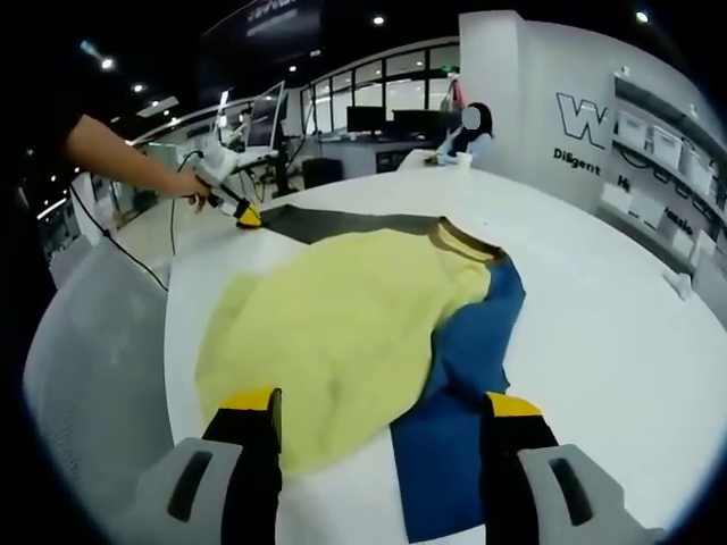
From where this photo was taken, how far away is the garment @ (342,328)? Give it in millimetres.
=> 241 millimetres
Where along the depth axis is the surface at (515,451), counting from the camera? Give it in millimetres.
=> 55 millimetres
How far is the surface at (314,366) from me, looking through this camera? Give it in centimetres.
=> 20.5 centimetres
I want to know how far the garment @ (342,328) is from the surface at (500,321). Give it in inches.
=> 6.3 inches
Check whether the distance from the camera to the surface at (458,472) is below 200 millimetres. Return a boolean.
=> true
